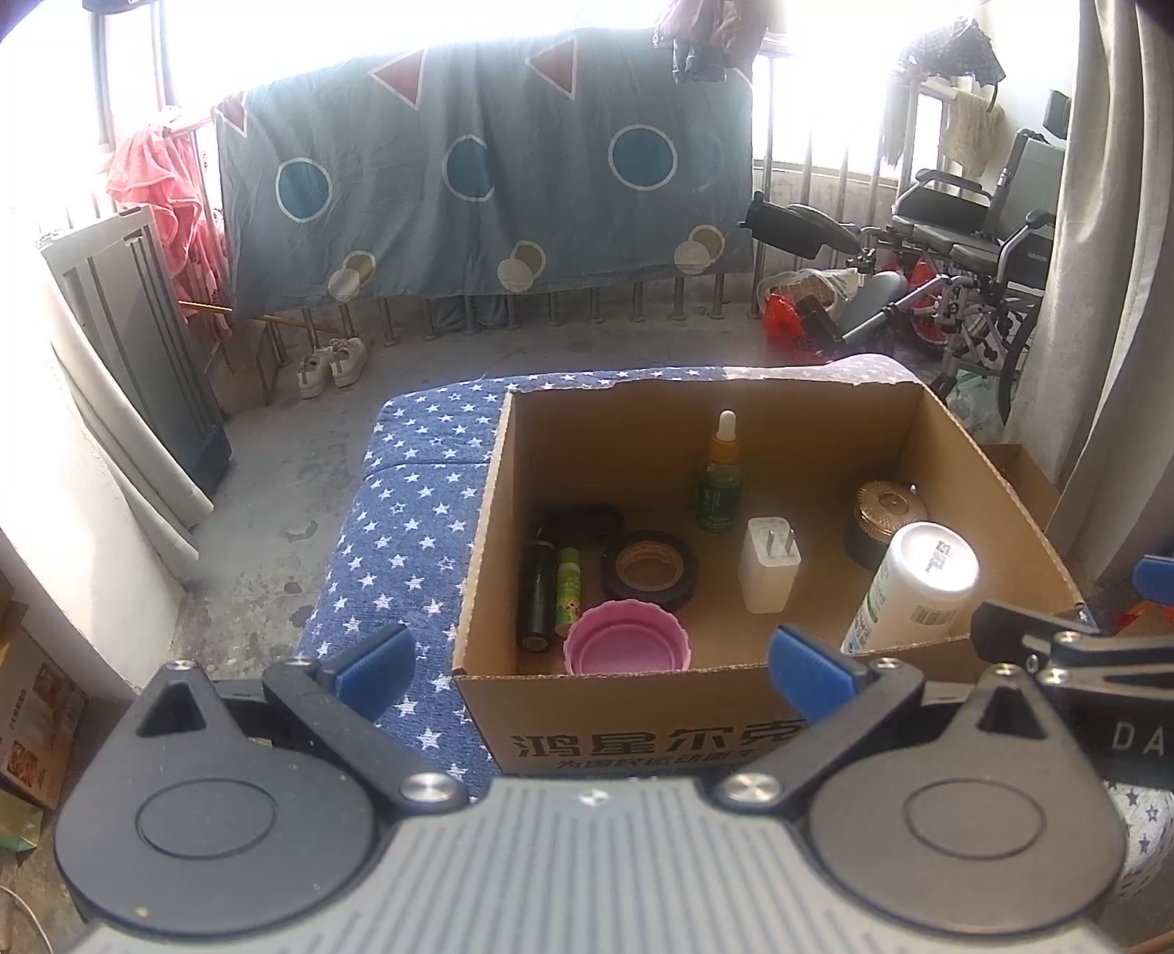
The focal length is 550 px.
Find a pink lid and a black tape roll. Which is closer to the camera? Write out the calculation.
Pink lid: pixel (628, 646), depth ≈ 36.8 cm
Black tape roll: pixel (650, 565), depth ≈ 41.7 cm
Comparison: 36.8 < 41.7
Closer: pink lid
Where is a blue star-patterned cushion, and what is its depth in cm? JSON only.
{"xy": [412, 514], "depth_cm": 46.1}
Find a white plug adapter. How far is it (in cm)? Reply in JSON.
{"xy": [770, 563], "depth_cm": 35.7}
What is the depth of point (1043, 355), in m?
0.960
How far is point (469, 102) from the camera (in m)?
1.357
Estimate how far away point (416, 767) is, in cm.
6.4
